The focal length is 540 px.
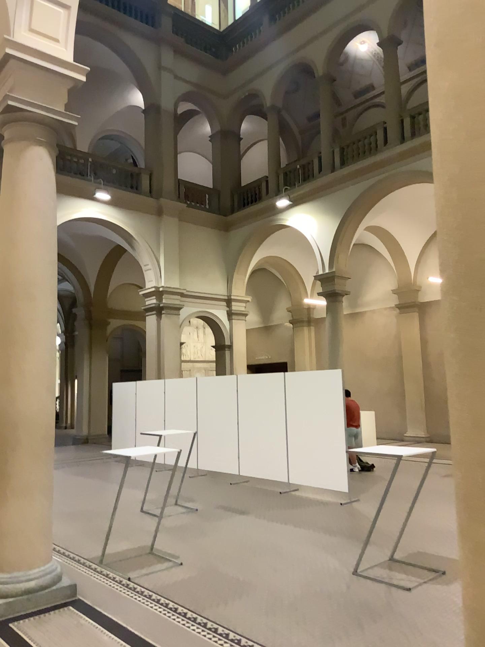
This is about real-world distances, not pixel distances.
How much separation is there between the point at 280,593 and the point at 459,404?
352 cm

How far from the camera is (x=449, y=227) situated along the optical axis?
155 centimetres

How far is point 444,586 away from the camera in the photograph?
14.5 ft

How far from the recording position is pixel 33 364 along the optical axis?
4559 mm

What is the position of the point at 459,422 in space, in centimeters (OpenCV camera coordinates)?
(59, 29, 146)

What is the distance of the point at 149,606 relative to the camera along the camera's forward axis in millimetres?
4098

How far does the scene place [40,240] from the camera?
4.80 meters

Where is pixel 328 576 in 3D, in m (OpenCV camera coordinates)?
(0.76, 2.27, 4.69)

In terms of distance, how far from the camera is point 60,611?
4.07m

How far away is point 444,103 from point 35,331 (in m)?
3.92

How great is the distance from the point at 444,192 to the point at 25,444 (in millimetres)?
3994

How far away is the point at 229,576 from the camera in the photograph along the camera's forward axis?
468cm

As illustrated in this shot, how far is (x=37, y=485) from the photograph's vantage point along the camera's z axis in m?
4.50

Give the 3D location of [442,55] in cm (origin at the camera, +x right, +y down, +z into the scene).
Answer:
(60, -77, 160)

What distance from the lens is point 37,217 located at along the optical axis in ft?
15.8
